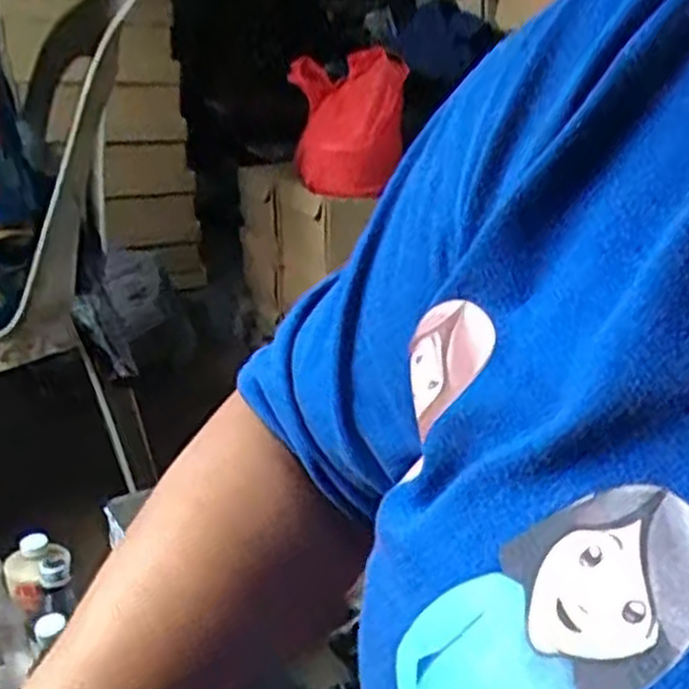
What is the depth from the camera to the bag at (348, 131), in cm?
113.6
